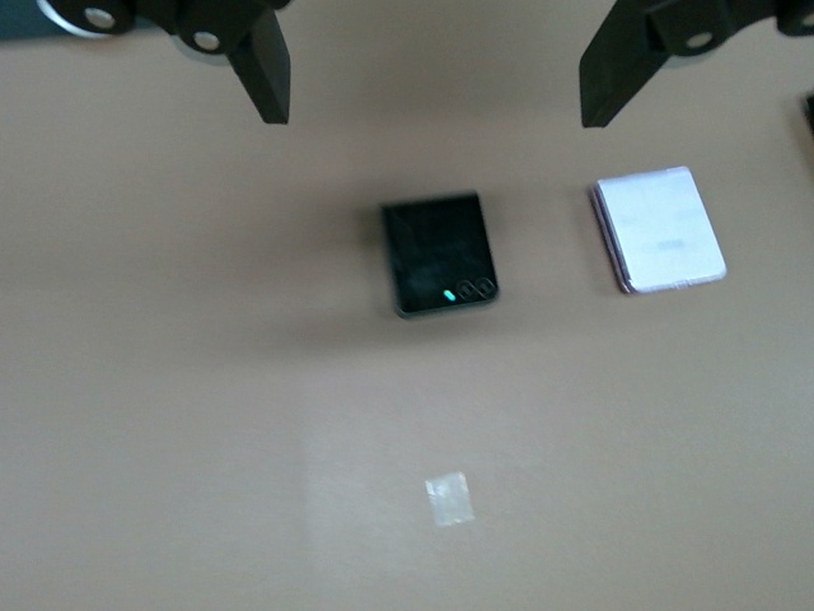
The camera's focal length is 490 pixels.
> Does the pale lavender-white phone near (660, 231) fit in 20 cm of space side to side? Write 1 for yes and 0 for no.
1
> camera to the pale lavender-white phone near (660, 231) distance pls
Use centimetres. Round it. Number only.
35
